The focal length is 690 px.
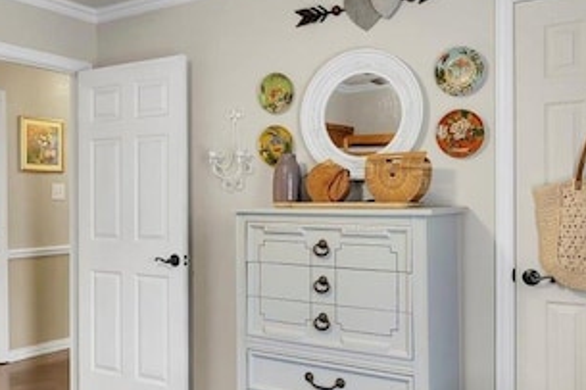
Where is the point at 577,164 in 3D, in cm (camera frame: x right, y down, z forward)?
(109, -12, 283)

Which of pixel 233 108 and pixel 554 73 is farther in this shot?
pixel 233 108

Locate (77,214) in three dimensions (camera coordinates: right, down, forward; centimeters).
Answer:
(-132, 12, 411)

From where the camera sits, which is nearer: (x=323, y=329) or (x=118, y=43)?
(x=323, y=329)

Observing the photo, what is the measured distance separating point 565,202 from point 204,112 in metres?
1.91

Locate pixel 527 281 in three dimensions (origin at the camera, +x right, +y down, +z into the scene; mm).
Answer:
(938, 352, 2924)

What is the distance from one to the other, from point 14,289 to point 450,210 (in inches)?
144

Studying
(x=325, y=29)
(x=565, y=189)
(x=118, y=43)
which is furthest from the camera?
(x=118, y=43)

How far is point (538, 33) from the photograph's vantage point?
2.93 m

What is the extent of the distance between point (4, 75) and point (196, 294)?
8.45 feet

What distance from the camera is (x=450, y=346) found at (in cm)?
294

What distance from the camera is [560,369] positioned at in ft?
9.41

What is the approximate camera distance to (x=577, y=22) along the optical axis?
2.86 m

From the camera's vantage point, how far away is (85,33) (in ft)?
13.7

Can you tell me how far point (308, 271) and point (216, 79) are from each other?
4.40 feet

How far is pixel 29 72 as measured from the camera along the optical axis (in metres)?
5.33

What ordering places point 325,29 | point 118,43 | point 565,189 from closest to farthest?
point 565,189 < point 325,29 < point 118,43

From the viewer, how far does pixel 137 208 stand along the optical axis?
387 cm

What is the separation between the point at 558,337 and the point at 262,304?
3.99 feet

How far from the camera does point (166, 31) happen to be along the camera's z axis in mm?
3969

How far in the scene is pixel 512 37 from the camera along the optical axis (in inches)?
117

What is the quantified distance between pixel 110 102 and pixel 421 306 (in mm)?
2216

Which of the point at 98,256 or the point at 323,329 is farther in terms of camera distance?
the point at 98,256
